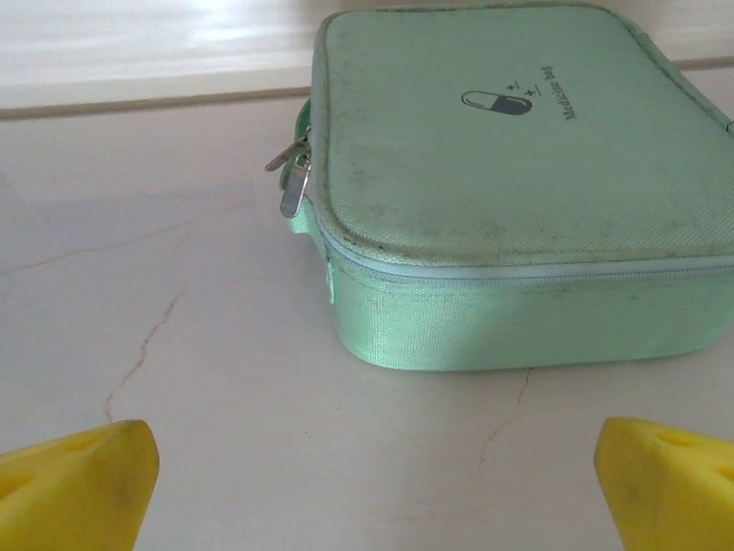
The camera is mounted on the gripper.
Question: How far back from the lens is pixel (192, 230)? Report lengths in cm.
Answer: 30.7 centimetres

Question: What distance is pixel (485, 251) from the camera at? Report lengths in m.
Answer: 0.177 metres

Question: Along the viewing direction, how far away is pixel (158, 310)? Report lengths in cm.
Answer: 26.4 centimetres

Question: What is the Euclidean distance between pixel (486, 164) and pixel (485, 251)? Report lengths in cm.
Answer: 5.7 centimetres

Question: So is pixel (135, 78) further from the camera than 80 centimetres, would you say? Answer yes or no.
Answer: no

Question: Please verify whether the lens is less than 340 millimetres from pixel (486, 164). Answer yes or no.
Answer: yes

